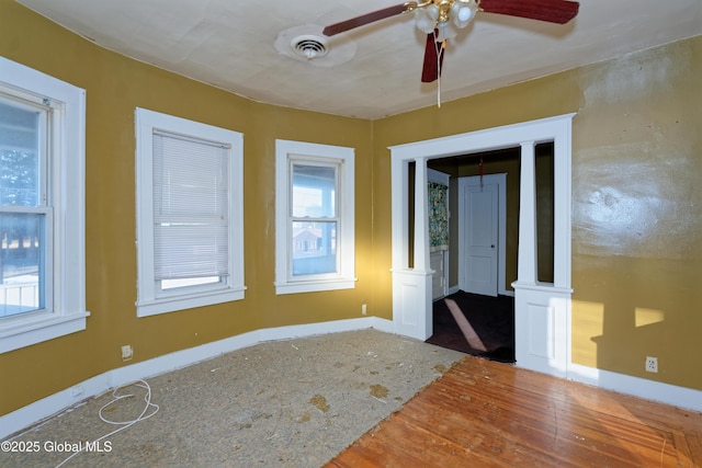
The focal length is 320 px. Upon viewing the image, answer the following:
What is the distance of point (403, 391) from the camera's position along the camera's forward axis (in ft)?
8.47

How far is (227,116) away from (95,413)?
2.72 meters

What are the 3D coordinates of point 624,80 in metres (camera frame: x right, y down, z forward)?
(2.16, -1.21, 2.55)

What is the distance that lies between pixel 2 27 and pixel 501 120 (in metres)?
3.74

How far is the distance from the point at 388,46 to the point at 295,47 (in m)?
0.70

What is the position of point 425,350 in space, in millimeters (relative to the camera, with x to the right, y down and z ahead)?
(783, 1230, 3420)

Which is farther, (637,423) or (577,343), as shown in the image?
(577,343)

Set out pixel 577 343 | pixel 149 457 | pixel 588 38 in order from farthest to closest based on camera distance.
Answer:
pixel 577 343 → pixel 588 38 → pixel 149 457

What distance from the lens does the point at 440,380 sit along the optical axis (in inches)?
109

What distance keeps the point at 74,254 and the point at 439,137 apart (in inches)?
134

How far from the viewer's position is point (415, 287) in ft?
12.3

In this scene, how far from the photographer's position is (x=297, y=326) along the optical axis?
3.80 metres

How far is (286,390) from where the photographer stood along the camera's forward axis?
2.59 metres

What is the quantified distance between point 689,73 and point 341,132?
304 cm

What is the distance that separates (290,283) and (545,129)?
2.98 metres

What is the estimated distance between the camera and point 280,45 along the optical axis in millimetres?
2420

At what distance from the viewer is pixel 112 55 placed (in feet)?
8.38

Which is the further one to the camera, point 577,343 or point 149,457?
point 577,343

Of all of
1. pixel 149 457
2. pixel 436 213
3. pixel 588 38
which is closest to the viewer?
pixel 149 457

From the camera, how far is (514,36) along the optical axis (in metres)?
2.31

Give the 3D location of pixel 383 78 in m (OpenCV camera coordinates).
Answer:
(0.29, -1.42, 2.94)

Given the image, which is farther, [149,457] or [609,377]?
[609,377]

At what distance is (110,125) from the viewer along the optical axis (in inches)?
101
